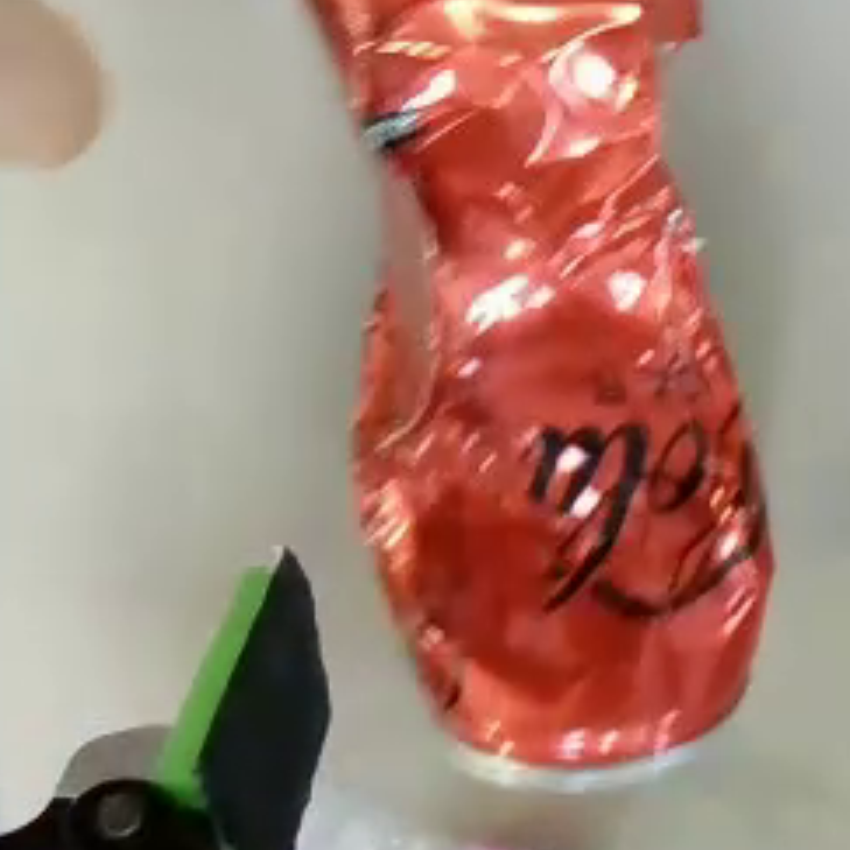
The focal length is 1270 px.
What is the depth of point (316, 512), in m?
0.210
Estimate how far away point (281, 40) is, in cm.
18.4
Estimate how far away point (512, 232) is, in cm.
14.2
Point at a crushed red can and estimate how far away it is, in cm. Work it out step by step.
Pixel: (564, 526)
Endpoints: (368, 338), (705, 294)
Apparent size = sqrt((705 - 368)**2 + (338 - 294)**2) = 340 px
Physical size ~ 4.4 cm
Depth = focal length * physical size / apparent size = 1270 * 4.4 / 340 = 16.4 cm
